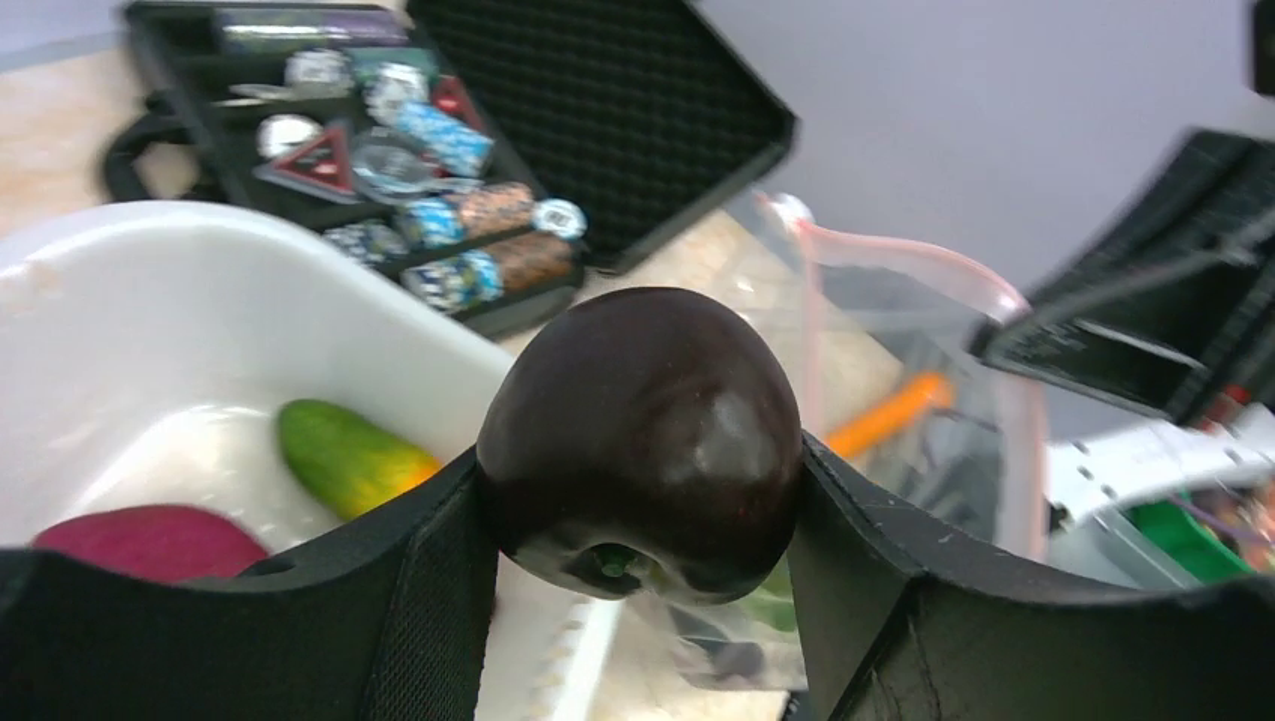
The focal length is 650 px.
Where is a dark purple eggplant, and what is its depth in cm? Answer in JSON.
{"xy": [647, 422], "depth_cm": 10.4}
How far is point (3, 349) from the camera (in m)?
0.257
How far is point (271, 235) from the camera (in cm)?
30.8
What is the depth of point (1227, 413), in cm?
23.4
